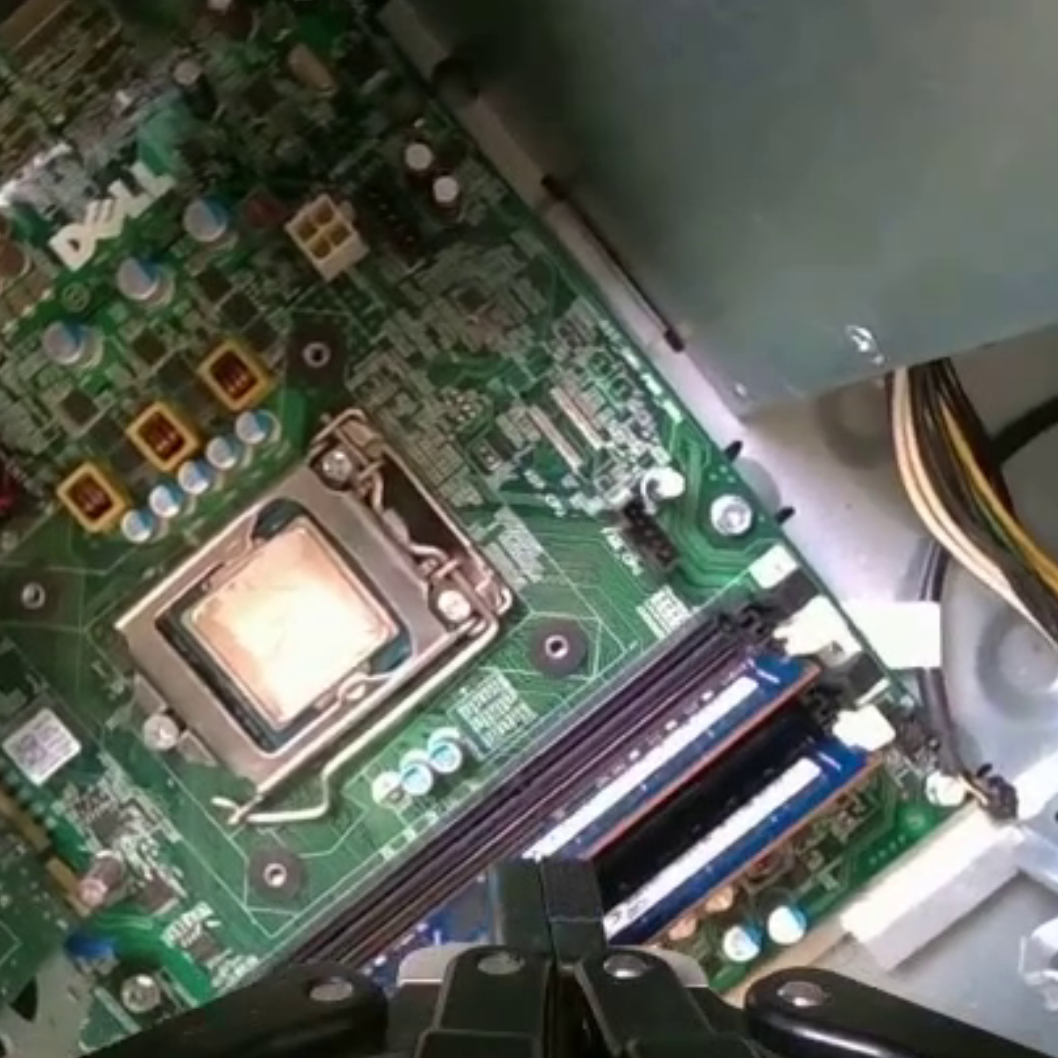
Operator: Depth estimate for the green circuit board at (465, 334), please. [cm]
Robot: Roughly 20.3 cm
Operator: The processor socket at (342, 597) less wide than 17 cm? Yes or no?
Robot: Yes
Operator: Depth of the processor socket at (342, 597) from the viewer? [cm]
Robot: Roughly 20.4 cm
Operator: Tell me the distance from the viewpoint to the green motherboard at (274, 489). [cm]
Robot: Roughly 20.3 cm
